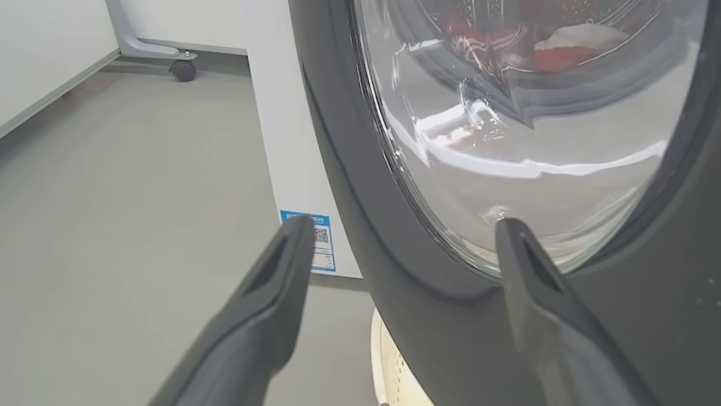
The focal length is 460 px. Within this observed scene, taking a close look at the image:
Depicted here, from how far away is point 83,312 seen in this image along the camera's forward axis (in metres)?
0.64

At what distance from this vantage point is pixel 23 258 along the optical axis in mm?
716

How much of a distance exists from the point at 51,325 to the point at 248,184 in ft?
1.09

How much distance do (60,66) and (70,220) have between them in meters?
0.41

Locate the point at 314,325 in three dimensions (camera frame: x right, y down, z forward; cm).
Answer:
(-5.4, 15.2, 59.9)

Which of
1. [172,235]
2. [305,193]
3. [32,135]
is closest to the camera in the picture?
[305,193]

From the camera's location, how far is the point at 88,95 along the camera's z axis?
1097mm

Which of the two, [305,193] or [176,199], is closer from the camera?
[305,193]

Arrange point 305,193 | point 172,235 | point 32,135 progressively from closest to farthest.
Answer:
1. point 305,193
2. point 172,235
3. point 32,135

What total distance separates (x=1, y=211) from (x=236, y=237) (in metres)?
0.40

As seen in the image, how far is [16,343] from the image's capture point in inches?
23.83

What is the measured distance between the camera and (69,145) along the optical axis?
0.94 metres

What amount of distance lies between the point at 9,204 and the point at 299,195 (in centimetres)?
57.4

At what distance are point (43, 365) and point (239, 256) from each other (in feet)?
0.82

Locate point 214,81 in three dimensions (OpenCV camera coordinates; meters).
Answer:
(-0.353, -0.295, 1.140)

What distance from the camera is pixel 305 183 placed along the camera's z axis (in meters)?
0.53

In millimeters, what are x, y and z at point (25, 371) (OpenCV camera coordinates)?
(-377, 190, 575)

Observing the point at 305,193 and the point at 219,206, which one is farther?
the point at 219,206

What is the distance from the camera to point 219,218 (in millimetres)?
765

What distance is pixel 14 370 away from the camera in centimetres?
57.8

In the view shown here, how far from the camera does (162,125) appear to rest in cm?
98.4

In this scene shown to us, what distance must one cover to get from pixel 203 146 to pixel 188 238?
0.837 feet
